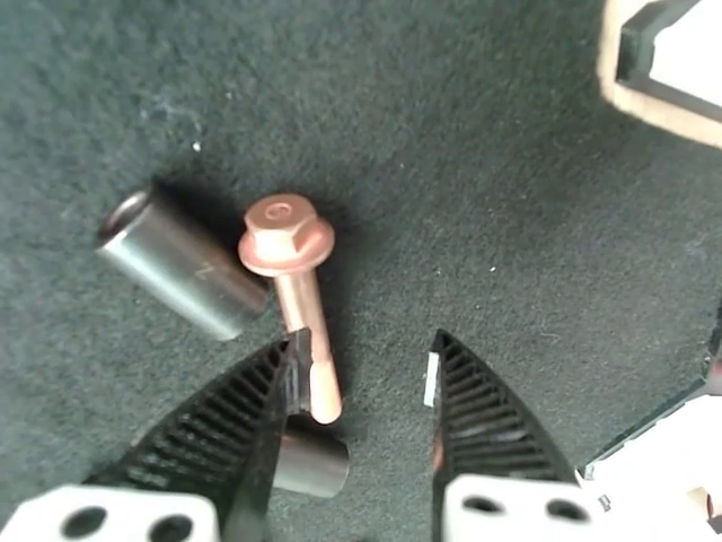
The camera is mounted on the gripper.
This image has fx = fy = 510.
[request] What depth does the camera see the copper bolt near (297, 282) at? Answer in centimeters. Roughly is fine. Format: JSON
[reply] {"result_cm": 12}
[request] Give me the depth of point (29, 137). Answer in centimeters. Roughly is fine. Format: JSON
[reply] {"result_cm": 10}
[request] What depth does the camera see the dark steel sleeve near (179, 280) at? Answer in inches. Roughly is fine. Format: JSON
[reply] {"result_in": 5}
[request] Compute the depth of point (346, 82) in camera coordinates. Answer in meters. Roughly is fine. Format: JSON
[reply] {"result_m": 0.10}
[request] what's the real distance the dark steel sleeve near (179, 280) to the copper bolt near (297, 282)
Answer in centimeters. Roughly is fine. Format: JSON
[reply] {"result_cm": 3}
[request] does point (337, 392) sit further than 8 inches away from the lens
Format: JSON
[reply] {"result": false}
